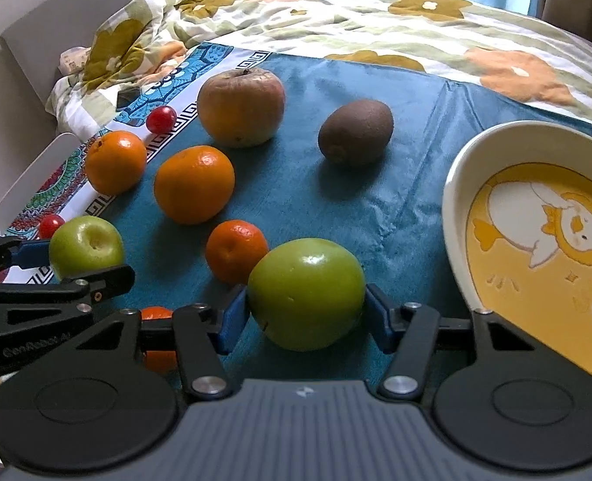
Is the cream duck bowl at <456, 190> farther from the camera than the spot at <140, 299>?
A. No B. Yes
A
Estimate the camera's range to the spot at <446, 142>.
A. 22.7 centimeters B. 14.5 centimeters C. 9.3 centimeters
A
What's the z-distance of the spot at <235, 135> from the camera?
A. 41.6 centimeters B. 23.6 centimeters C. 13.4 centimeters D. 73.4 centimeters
B
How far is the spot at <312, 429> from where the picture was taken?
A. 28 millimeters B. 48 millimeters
B
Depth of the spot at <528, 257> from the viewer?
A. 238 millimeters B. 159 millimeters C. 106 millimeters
B
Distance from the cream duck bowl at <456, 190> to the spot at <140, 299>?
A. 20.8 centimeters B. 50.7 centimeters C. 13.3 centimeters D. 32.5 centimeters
A
